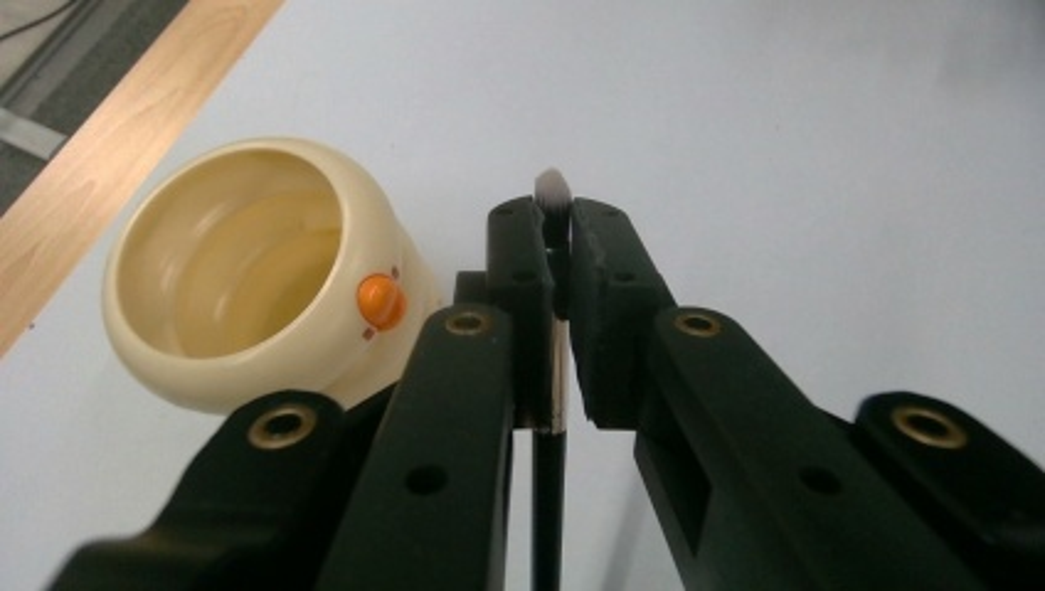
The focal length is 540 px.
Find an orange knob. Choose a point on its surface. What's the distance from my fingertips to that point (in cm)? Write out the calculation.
Where the fingertips would meet: at (546, 272), depth: about 10.8 cm
Orange knob: at (380, 301), depth: about 17.3 cm
Ahead = object depth - fingertip depth = 17.3 - 10.8 = 6.5 cm
Right of the fingertips: about -5.1 cm
Down from the fingertips: about 0.6 cm
Total distance = sqrt(ahead^2 + right^2 + down^2) = sqrt(6.5^2 + (-5.1)^2 + 0.6^2) = 8.3 cm
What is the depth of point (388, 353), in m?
0.202
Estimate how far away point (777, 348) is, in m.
0.243
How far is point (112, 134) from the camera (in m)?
0.364
